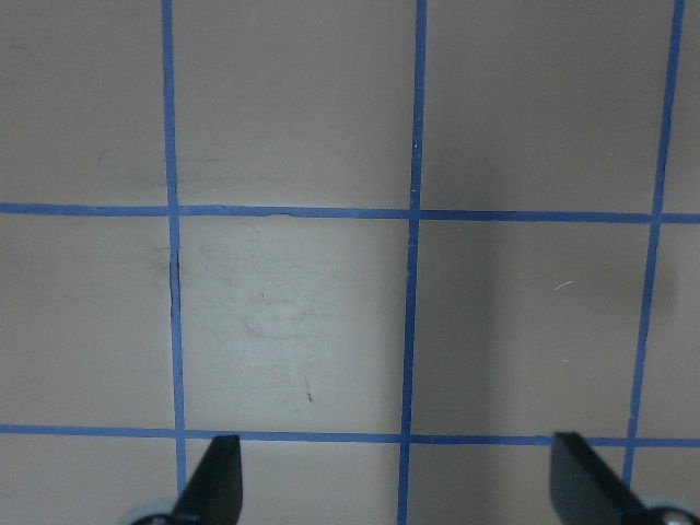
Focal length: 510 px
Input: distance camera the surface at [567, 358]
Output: 52.4cm
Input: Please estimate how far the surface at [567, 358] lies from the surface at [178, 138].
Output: 45.1cm
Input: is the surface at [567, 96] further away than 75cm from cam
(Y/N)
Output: N
